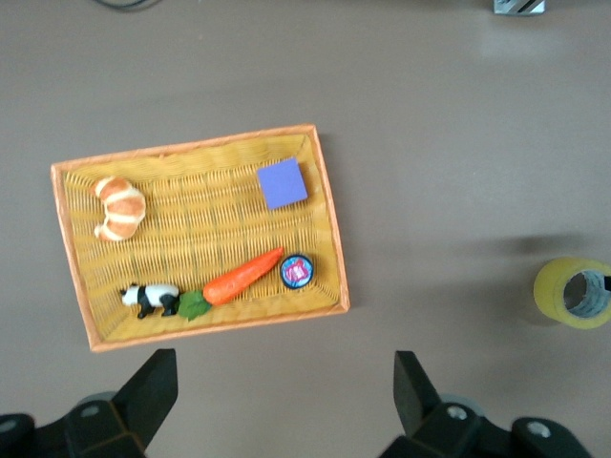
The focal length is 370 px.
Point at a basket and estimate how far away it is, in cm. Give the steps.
Location: (208, 221)
Edge pixels: (68, 258), (335, 216)
Span in the image = √((335 - 68)² + (258 - 216)²) = 270 px
Actual span ≈ 39.6 cm
Distance = focal length · actual span / span in the image = 370 · 39.6 / 270 = 54.3 cm
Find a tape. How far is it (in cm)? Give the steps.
Location: (590, 314)
Edge pixels: (572, 258), (572, 326)
Span in the image = 326 - 258 = 68 px
Actual span ≈ 10.8 cm
Distance = focal length · actual span / span in the image = 370 · 10.8 / 68 = 58.8 cm
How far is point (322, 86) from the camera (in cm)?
59.7
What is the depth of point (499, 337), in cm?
62.2
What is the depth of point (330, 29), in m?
0.594
